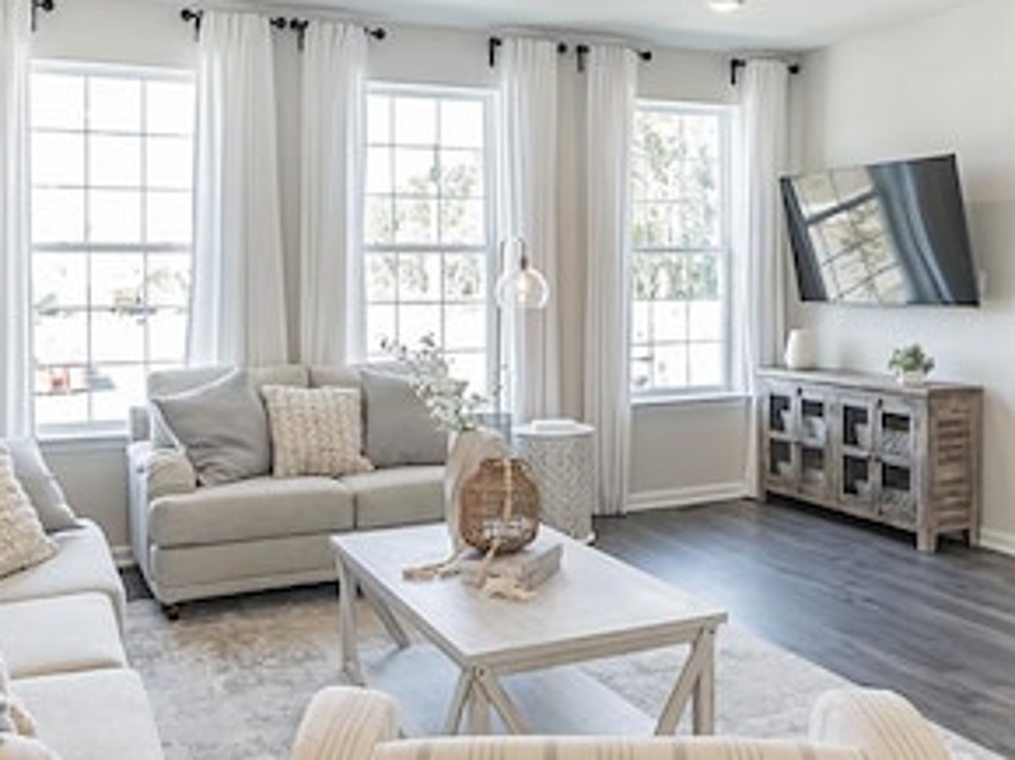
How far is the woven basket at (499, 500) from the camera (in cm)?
320.9
